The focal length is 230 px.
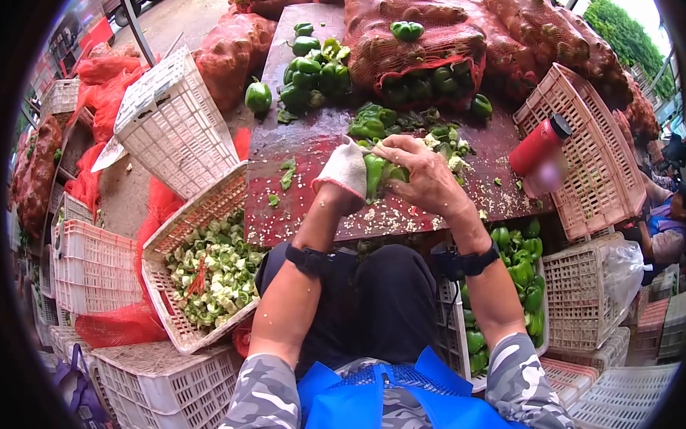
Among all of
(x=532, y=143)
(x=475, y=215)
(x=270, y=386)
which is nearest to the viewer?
(x=270, y=386)

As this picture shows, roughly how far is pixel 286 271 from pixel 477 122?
2.181 ft

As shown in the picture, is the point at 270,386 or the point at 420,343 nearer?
the point at 270,386

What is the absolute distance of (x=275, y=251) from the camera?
395mm

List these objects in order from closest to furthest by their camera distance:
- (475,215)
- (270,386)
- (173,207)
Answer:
1. (270,386)
2. (475,215)
3. (173,207)

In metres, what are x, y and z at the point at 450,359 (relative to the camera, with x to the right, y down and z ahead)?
(0.305, 0.432, 0.532)

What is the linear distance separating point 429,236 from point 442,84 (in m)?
0.51

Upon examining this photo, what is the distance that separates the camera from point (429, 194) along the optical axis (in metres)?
0.31

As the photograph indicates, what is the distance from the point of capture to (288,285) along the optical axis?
31.3 centimetres

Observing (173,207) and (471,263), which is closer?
(471,263)

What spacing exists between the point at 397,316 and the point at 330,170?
270 millimetres

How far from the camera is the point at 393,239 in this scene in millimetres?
840

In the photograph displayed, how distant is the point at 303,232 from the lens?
1.091 feet

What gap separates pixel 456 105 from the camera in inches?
23.12

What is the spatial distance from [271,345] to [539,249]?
2.384ft

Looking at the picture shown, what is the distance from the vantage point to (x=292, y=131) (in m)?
0.57

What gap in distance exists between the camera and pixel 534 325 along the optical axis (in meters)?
0.46

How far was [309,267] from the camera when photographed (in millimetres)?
327

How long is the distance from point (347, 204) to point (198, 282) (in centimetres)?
54.2

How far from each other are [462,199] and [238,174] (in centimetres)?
59.1

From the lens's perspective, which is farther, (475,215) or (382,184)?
(382,184)

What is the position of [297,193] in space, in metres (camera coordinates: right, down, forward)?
(-0.105, -0.046, 0.521)

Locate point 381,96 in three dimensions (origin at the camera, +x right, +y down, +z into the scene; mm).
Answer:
(101, -319, 566)
